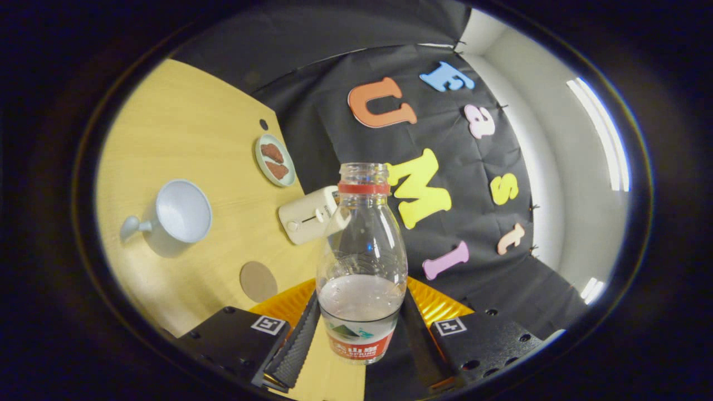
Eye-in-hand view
Measured from the camera, the farther of the small plate @ (274, 160) and the white toaster @ (308, 215) is the small plate.
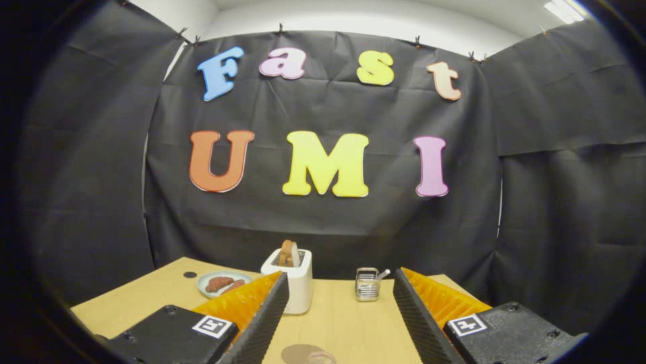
Measured from the camera, the farther of the light wooden table @ (361, 333) and pixel (402, 28) is pixel (402, 28).
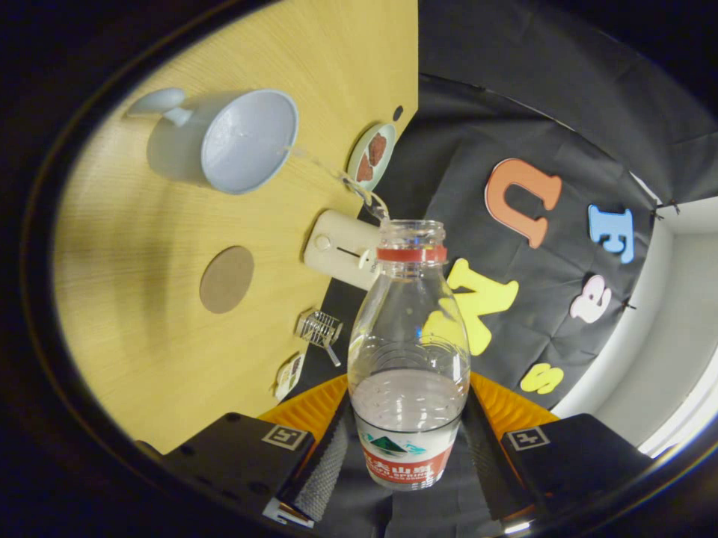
Measured from the camera, the farther of the round brown coaster @ (226, 279) and the small dish @ (371, 155) is the small dish.
